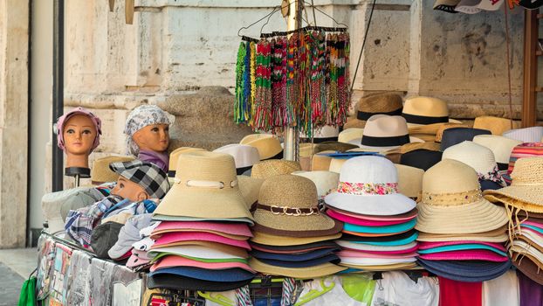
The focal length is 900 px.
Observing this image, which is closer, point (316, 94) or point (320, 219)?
point (320, 219)

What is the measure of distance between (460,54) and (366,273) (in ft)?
14.4

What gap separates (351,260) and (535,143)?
4.60 ft

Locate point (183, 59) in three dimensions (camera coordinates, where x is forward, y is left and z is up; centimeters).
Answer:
(789, 77, 82)

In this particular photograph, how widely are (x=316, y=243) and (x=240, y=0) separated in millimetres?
4896

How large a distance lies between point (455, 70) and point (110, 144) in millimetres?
3151

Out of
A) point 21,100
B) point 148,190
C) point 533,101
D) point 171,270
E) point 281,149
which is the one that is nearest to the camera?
point 171,270

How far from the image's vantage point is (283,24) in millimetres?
7859

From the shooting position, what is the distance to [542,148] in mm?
4160

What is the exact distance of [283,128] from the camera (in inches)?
189

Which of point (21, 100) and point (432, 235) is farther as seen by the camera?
point (21, 100)

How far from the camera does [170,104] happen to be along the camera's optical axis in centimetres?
732

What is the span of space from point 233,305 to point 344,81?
1.85 m

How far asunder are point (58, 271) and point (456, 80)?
4.32 metres

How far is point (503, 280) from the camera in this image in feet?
11.8

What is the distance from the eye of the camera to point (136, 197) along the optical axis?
416 cm

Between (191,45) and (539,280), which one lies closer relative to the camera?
(539,280)

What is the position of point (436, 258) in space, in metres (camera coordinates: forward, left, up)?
(3.47, -0.64, -0.41)

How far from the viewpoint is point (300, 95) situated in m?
4.70

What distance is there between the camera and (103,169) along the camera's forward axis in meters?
5.19

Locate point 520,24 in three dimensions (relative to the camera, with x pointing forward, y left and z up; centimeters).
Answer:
(757, -210, 108)

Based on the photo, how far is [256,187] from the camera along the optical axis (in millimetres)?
3793

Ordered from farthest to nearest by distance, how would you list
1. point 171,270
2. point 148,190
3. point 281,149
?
point 281,149, point 148,190, point 171,270
